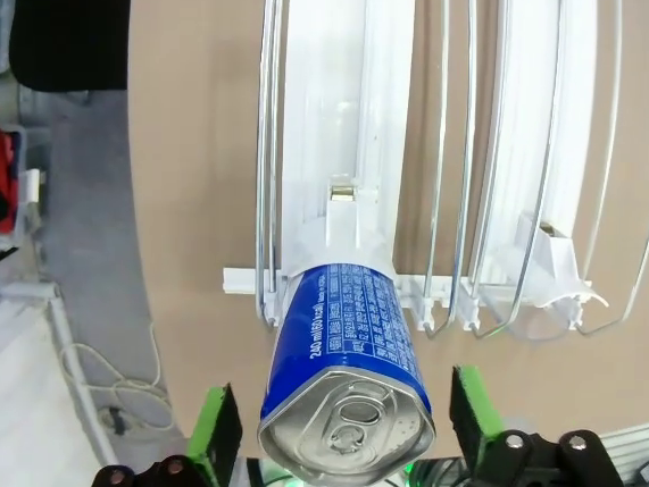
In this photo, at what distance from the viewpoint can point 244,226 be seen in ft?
0.775

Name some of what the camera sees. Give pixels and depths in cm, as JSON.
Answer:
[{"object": "blue can", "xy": [355, 321], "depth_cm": 12.5}, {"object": "white pusher", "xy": [342, 201], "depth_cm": 19.8}, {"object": "dispenser", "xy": [335, 151], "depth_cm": 21.6}]

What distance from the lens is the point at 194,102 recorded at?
21.3 cm

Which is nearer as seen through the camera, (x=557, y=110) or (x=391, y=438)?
(x=391, y=438)

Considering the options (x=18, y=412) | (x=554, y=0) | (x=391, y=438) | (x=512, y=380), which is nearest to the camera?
(x=391, y=438)

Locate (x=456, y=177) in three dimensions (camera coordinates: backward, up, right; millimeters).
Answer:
(-224, 38, 75)

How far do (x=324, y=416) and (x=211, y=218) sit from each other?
15.7cm

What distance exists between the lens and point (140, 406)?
1446 mm

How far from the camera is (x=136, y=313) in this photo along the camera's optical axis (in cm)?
130.6

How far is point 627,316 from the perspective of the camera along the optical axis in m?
0.258

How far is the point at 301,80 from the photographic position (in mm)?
204

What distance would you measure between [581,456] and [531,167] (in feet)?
0.592

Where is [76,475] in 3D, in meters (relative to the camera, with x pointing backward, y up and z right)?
(-1.335, -0.968, -1.076)

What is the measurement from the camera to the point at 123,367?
1.381m

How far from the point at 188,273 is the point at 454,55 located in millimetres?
202

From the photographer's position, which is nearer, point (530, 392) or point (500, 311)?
point (500, 311)

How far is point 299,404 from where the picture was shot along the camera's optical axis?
106 millimetres

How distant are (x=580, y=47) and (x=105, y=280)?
1.422 meters
